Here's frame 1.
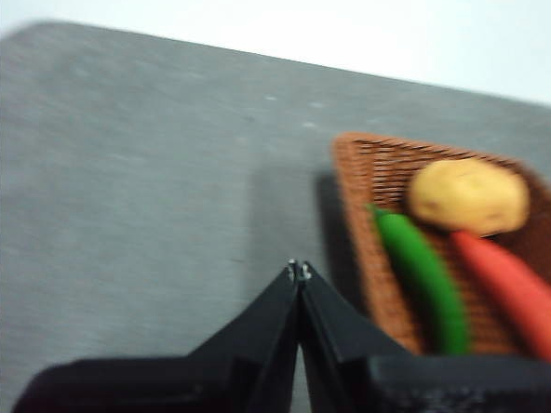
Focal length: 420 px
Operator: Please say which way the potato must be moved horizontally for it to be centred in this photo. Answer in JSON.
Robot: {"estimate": "left"}
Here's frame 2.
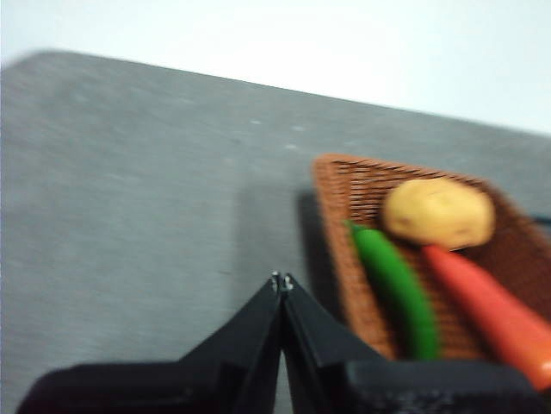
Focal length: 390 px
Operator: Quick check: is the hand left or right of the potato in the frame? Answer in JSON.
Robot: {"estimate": "left"}
